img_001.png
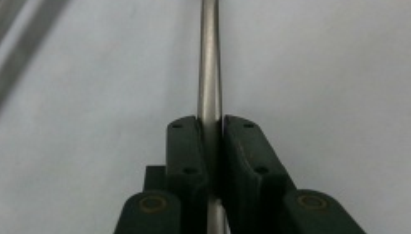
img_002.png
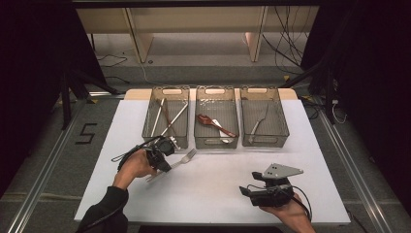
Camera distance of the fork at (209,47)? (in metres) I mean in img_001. 0.114 m
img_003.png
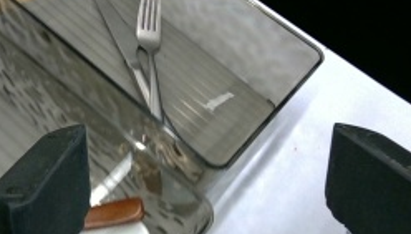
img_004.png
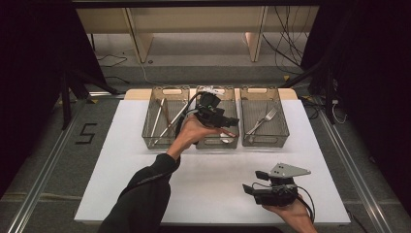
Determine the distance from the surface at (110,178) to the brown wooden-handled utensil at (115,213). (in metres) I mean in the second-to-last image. 0.030 m
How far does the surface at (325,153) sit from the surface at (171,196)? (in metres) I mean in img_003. 0.189 m
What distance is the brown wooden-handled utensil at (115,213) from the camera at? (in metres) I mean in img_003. 0.217 m
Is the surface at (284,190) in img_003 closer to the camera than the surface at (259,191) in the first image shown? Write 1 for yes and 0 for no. 0
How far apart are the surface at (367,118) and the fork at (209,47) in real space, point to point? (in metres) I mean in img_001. 0.057 m
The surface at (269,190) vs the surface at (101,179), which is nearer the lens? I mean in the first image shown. The surface at (269,190)
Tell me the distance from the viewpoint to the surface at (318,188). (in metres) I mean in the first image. 0.123 m
